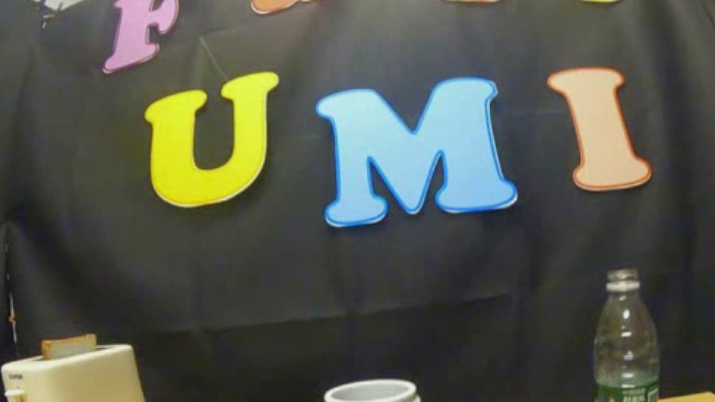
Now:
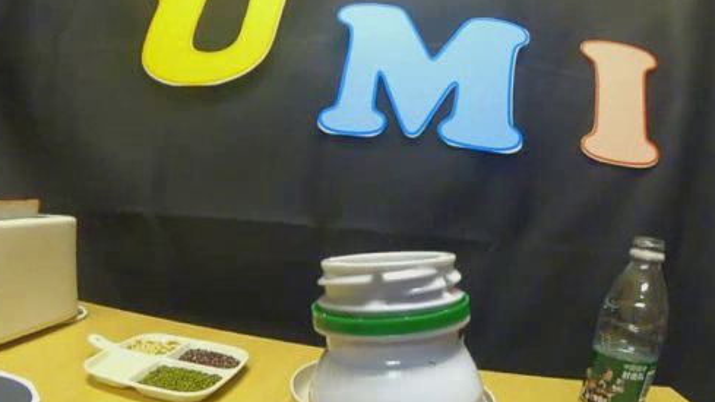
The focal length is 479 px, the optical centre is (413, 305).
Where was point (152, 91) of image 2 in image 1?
[171, 214]
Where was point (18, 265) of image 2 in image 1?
[90, 393]
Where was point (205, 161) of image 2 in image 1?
[237, 269]
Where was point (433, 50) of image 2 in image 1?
[412, 124]
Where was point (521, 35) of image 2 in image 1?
[488, 88]
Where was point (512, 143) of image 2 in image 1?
[508, 196]
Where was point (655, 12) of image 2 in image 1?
[607, 25]
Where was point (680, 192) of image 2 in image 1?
[681, 198]
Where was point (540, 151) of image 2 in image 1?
[536, 196]
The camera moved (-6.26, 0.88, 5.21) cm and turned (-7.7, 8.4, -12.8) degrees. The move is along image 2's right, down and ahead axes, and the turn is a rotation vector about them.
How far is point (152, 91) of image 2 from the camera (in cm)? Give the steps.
In image 1: (171, 214)
Lens distortion: too large to triangulate
Depth: about 75.2 cm
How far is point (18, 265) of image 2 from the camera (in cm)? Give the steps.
In image 1: (90, 393)
Lens distortion: too large to triangulate
Depth: about 46.1 cm
